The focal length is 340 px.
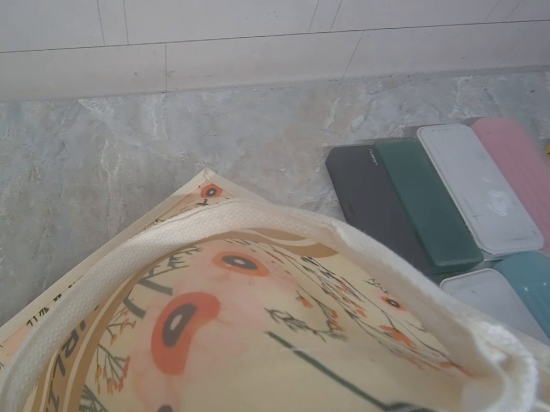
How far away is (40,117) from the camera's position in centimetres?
48.0

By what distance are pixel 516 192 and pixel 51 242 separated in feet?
2.08

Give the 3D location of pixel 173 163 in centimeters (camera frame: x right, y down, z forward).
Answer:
(-15.1, -5.9, 49.4)

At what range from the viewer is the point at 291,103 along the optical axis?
0.61 metres

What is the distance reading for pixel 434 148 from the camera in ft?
1.92

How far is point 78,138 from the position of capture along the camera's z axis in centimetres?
47.6

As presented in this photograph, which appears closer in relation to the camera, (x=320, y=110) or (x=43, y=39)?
(x=43, y=39)

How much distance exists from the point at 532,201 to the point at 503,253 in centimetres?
10.2

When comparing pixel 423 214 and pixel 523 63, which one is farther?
pixel 523 63

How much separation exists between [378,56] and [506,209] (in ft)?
1.01

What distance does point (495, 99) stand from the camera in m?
0.72

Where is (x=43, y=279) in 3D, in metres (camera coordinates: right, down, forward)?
(-0.279, 0.084, 0.361)

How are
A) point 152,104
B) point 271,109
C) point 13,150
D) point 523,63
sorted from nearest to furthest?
point 13,150
point 152,104
point 271,109
point 523,63

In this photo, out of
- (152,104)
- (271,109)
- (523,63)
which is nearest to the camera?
(152,104)

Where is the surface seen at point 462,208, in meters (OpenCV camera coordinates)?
(0.234, 0.004, 0.536)

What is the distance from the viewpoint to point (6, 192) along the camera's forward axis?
402mm

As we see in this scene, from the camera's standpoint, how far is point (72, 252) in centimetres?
38.7

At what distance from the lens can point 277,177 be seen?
1.727 ft

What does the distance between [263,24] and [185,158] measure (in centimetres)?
23.4

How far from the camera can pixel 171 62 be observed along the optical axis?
1.804 feet

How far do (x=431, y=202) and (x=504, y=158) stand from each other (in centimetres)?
15.5

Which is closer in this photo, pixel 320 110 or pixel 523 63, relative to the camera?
pixel 320 110
